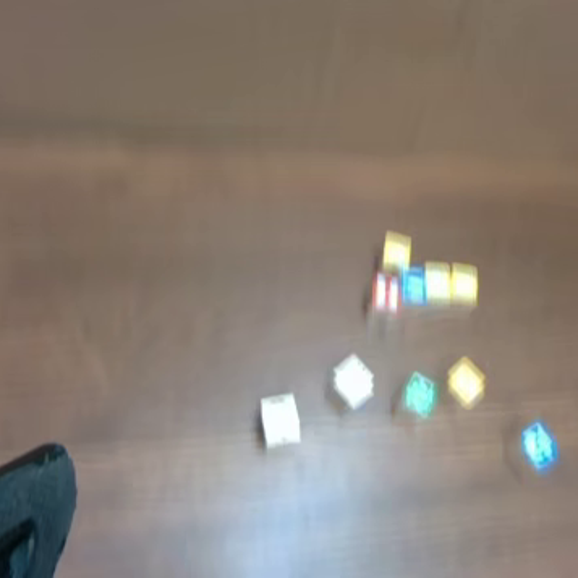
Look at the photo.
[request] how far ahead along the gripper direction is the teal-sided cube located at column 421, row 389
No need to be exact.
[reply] about 341 mm
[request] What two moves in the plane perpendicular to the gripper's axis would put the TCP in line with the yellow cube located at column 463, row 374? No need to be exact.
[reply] right: 122 mm / down: 237 mm
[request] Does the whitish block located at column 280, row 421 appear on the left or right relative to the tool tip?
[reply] left
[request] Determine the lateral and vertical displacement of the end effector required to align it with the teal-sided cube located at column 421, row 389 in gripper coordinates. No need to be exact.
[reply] right: 77 mm / down: 238 mm
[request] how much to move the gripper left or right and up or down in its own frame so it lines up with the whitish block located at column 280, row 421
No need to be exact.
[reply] left: 53 mm / down: 236 mm
